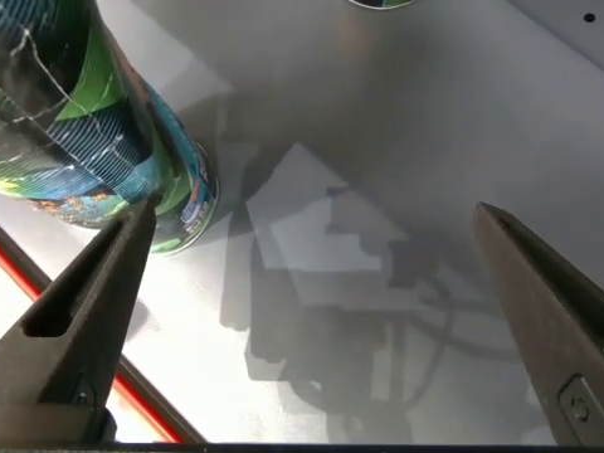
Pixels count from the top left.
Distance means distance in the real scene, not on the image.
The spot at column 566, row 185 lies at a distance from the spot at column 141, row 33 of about twenty-six centimetres.
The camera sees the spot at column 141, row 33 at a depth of twenty-four centimetres.
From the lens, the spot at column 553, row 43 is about twenty-five centimetres away.
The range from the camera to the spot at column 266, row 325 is twenty-one centimetres.
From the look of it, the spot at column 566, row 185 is twenty-three centimetres from the camera.
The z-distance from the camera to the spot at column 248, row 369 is twenty-one centimetres.
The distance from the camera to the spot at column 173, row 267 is twenty-one centimetres.
